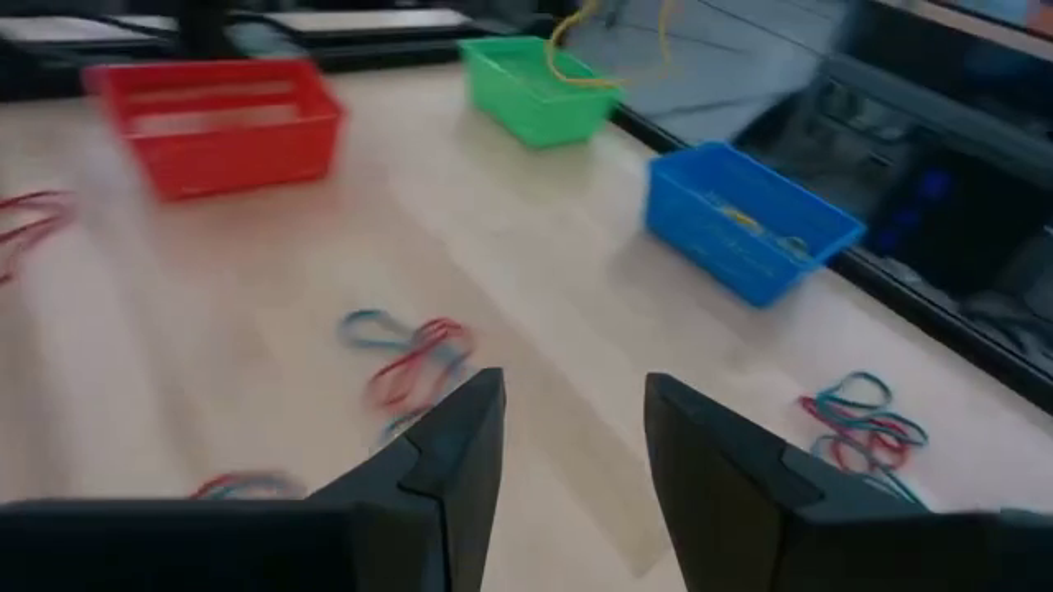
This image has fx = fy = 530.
Pretend the robot grabs the red basket at pixel 265,134 and brings it to the blue basket at pixel 708,212. Does the gripper carry it left or right in the frame? -> Right
Against the green basket at pixel 553,112, is the red basket at pixel 265,134 positioned right or left in this shot? -> Left
Taking the green basket at pixel 553,112 as the starting point, is the blue basket at pixel 708,212 up or down in the frame? -> Down
width of the blue basket at pixel 708,212 more than 8cm? Yes or no? -> Yes
